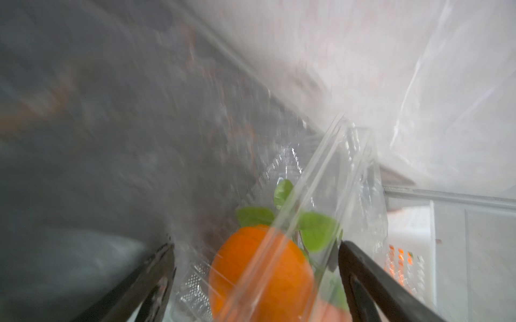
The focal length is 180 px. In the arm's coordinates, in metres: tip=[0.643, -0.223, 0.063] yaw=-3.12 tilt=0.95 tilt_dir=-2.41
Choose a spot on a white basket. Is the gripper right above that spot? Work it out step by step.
White basket: pixel (411, 237)
Going straight down, the gripper lands at: (218, 239)
Gap right in the image ≈ 0.351 m
Gap up in the image ≈ -0.068 m
Image right, in the arm's axes = (cos(yaw), sin(yaw)) = (cos(-3.12), sin(-3.12)) = (-1.000, -0.022)
Image up, in the arm's axes = (-sin(yaw), cos(yaw)) = (0.022, -1.000)
Move = gap right × image right + gap up × image up = 0.351 × (-1.000, -0.022) + (-0.068) × (0.022, -1.000) = (-0.352, 0.060) m
Goal = tip + move = (0.643, -0.223) + (-0.352, 0.060) = (0.291, -0.163) m
Distance to move = √((-0.352)² + 0.060²) = 0.357 m
Lined up (within 0.02 m)? 0.357 ≥ 0.02, so no
